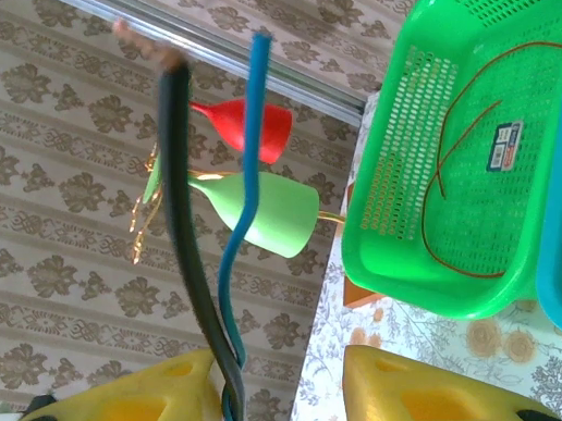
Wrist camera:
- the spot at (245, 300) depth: 30.8 inches.
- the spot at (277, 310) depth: 31.6 inches.
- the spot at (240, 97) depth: 31.8 inches.
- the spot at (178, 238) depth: 2.6 inches.
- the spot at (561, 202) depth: 10.4 inches.
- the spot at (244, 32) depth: 28.8 inches.
